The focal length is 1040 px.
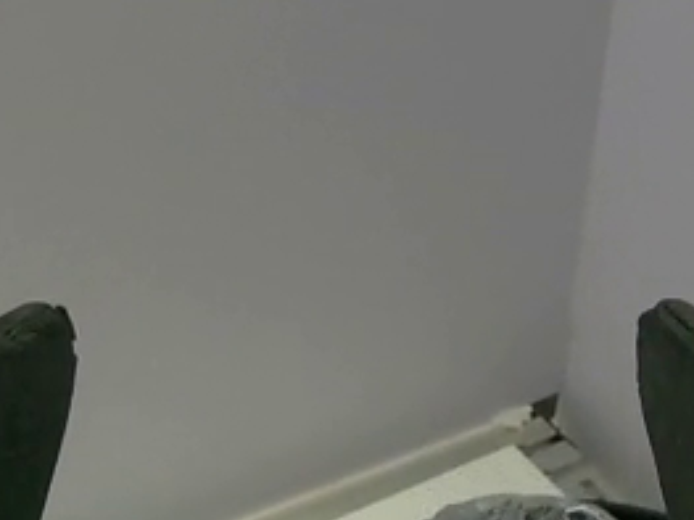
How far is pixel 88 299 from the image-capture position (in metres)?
0.541

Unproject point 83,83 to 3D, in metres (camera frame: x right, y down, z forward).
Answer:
(-0.122, -0.083, 0.482)

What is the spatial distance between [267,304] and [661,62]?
10.48 inches

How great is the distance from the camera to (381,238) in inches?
24.22

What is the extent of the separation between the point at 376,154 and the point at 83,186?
6.46 inches

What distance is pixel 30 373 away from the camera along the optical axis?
0.453ft

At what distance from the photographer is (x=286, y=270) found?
0.593 m

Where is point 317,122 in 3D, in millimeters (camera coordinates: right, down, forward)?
(-15, -74, 553)

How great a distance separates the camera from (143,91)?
499 millimetres

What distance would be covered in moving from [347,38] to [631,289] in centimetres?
26.0

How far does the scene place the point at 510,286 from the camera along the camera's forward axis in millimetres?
688

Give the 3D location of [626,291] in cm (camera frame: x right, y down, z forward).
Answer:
(18.1, 2.0, 66.4)

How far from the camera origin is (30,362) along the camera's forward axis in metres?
0.138

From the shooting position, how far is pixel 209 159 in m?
0.534

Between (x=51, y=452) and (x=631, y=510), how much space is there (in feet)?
0.759

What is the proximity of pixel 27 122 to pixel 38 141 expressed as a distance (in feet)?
0.036

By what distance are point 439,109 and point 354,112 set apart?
0.182 ft

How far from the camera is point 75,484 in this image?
59.8 cm
